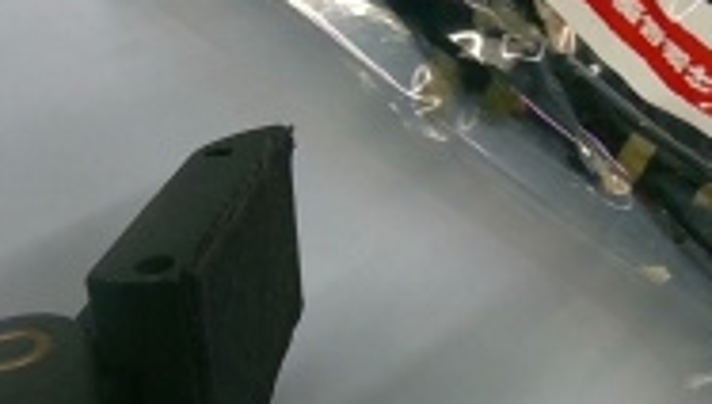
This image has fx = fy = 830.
Distance between point (36, 245) and point (573, 356) please
Measure in cm.
Answer: 7.7
Let me know the depth of point (36, 245). Measure in cm.
Answer: 11.6
More than 20 centimeters between the camera and point (20, 89)? Reply YES or NO.
Answer: NO
Distance of point (573, 356) from the lens (cm)?
Answer: 12.3
From this vantage point, how far off is point (131, 123) (cm)?
Answer: 12.5
